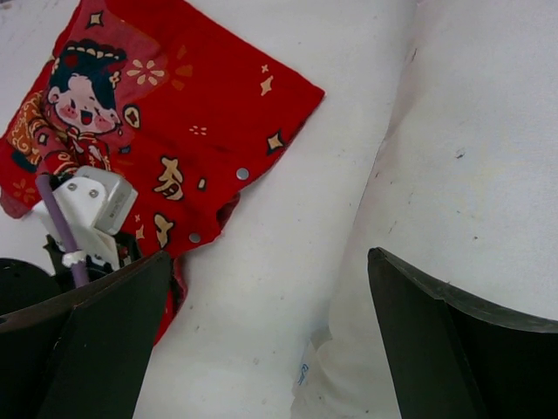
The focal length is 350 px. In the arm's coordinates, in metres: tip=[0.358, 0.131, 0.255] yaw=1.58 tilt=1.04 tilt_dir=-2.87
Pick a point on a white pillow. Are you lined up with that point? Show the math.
White pillow: at (459, 200)
Going straight down, the gripper lands at: (368, 252)
Gap right in the picture ≈ 0.078 m
Gap up in the picture ≈ 0.025 m
Picture right, in the arm's axes = (cos(yaw), sin(yaw)) = (cos(1.58), sin(1.58)) = (-0.009, 1.000)
Picture up, in the arm's axes = (-sin(yaw), cos(yaw)) = (-1.000, -0.009)
Move = gap right × picture right + gap up × picture up = 0.078 × (-0.009, 1.000) + 0.025 × (-1.000, -0.009) = (-0.026, 0.078) m
Goal = tip + move = (0.358, 0.131) + (-0.026, 0.078) = (0.332, 0.209) m
Length of the move = √((-0.026)² + 0.078²) = 0.082 m
Lined up (within 0.02 m)? 0.082 ≥ 0.02, so no
